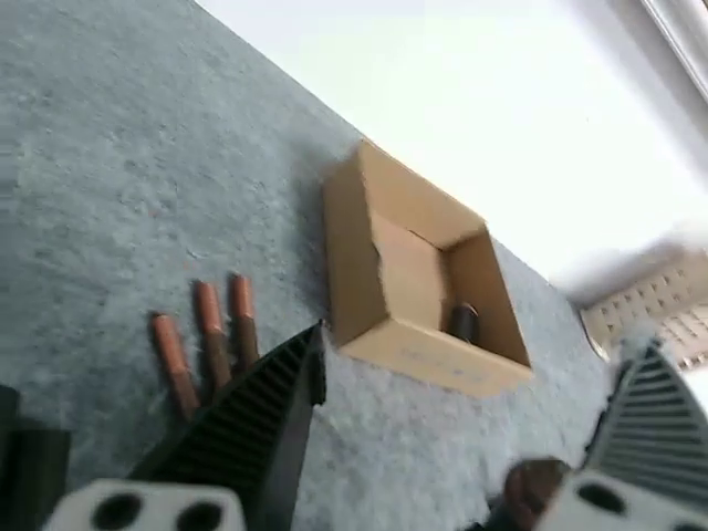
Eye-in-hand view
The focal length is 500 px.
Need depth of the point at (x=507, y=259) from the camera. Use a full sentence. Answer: The point at (x=507, y=259) lies at roughly 59.1 centimetres from the camera.
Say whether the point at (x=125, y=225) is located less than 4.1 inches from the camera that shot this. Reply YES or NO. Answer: NO
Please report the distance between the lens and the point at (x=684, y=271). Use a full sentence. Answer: From the lens, the point at (x=684, y=271) is about 60.6 centimetres away.
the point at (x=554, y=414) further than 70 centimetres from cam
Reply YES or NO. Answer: NO
